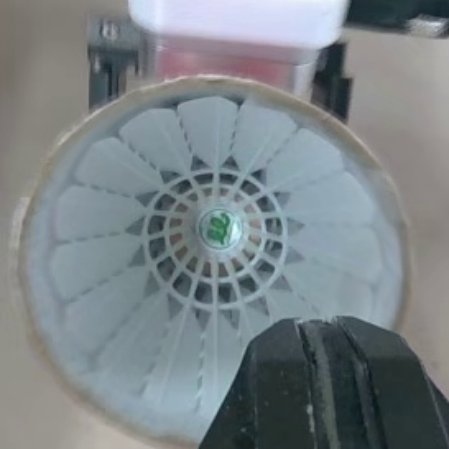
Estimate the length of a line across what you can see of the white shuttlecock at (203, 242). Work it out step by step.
Actual span ≈ 7.1 cm
Endpoints: (38, 340), (364, 148)
Apparent span = √((364 − 38)² + (340 − 148)²) = 378 px
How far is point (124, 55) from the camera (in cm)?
18.3
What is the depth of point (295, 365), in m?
0.07
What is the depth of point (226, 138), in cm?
12.9
